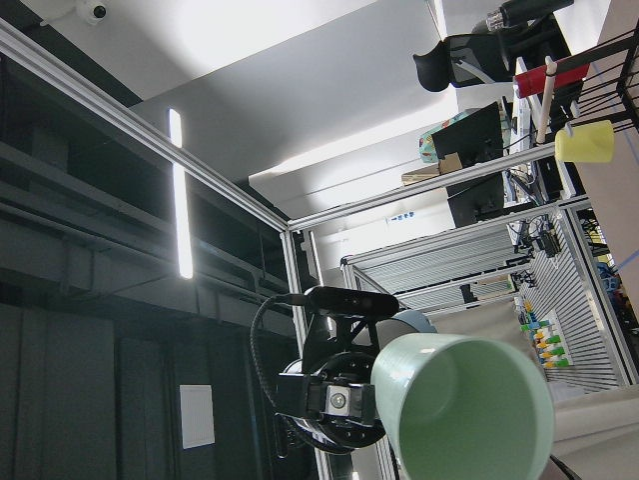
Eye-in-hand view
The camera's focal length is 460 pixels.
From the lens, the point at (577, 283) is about 188.0 centimeters away.
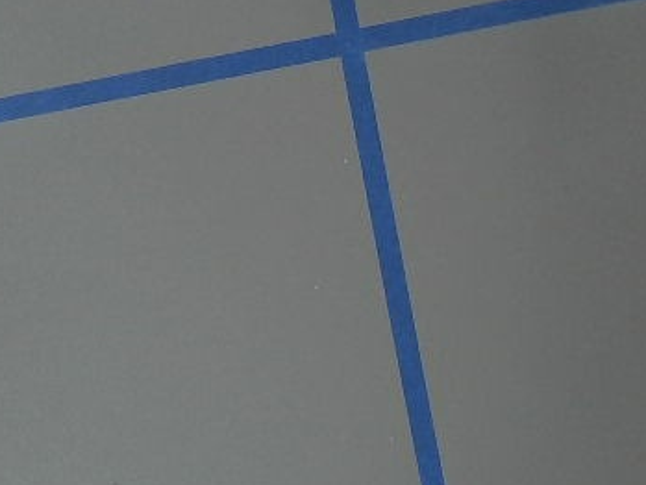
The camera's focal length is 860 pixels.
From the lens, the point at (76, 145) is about 36.7 centimeters away.
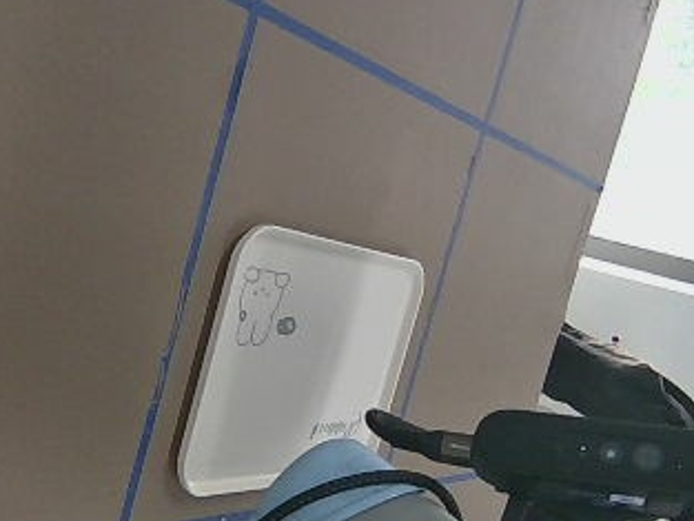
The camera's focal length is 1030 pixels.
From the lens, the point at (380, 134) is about 91.4 centimeters away.
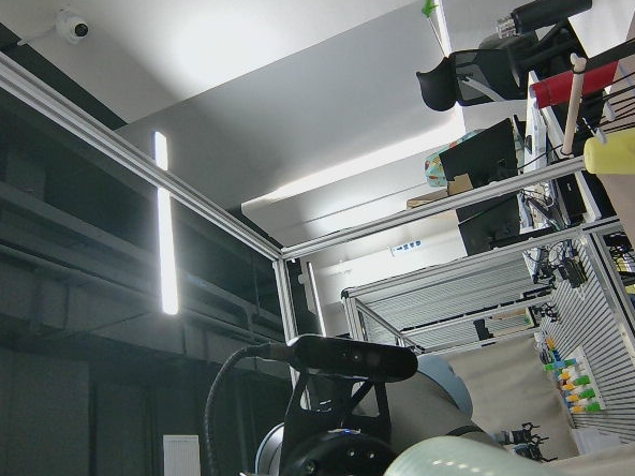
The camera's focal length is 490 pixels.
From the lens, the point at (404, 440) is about 36.0 centimeters away.
